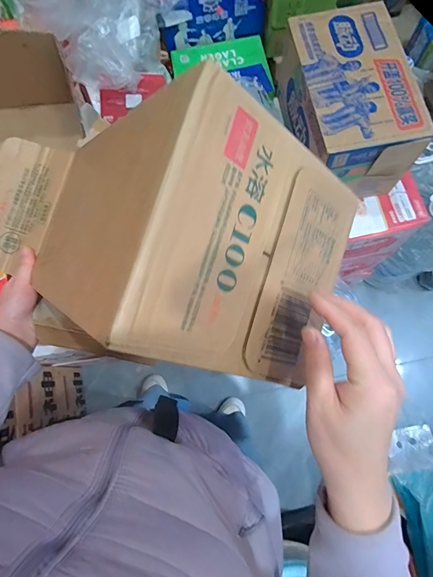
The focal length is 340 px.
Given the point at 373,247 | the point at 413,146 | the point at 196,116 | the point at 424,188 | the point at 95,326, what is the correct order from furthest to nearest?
the point at 424,188 > the point at 373,247 > the point at 413,146 > the point at 95,326 > the point at 196,116

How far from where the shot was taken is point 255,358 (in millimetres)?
284

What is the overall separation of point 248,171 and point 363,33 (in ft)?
2.341

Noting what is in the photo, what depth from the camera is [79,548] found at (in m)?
0.214

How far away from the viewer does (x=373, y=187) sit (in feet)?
2.666

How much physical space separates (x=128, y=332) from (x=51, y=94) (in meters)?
0.878

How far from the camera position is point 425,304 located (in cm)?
134.7

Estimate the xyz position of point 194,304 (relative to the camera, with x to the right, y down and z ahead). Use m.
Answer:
(-0.015, 0.011, 0.241)

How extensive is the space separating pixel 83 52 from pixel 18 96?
196 millimetres

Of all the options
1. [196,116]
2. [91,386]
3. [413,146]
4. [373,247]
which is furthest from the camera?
[91,386]

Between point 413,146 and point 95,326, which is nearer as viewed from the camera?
point 95,326

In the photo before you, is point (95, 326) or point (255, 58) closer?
point (95, 326)

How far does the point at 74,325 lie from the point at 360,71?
0.740m

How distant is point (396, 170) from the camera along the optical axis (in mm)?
761

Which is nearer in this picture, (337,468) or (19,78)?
(337,468)

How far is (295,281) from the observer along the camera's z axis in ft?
0.979

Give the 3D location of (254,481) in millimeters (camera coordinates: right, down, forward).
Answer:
(46, 235, 412)

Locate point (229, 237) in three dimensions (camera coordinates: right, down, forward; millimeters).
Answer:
(10, -38, 251)

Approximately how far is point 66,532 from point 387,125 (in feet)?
2.596

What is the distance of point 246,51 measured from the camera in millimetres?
1017

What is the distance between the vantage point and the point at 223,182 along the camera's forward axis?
242 mm

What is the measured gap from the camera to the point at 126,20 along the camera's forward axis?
2.607 ft

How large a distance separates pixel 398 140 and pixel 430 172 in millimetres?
465
